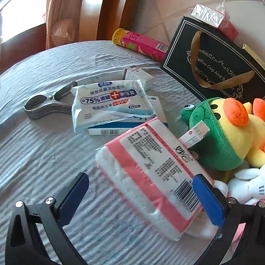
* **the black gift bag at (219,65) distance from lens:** 195 millimetres.
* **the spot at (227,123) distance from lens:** 126 millimetres.
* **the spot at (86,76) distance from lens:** 245 millimetres.
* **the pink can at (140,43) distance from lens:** 320 millimetres.
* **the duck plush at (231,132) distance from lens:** 121 millimetres.
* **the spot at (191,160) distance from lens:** 124 millimetres.
